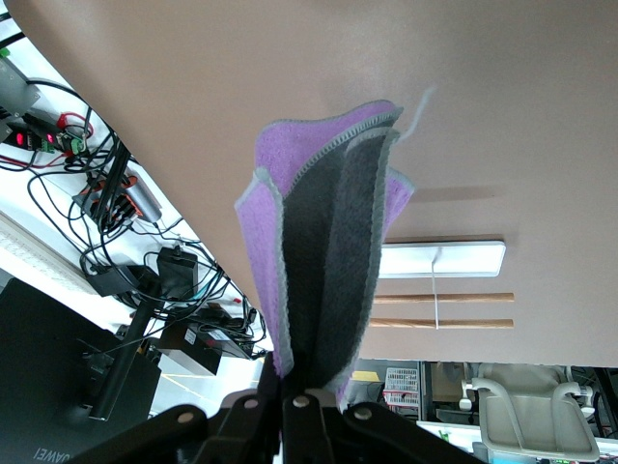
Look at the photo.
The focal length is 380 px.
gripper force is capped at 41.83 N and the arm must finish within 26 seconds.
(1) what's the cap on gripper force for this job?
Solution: 41.83 N
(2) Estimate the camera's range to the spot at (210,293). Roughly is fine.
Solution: About 88 cm
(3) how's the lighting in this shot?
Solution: bright enough, with soft shadows
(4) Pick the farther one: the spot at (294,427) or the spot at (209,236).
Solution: The spot at (209,236)
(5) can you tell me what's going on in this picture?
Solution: a black gripper holds a folded purple and grey cloth over a tan tabletop, with tangled cables and a monitor on the left and the whole view upside down.
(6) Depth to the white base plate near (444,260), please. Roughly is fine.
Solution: About 69 cm
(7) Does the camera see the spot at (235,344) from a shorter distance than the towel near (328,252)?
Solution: Nope
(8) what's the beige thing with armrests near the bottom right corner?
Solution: it's an office-style chair, seen upside down.
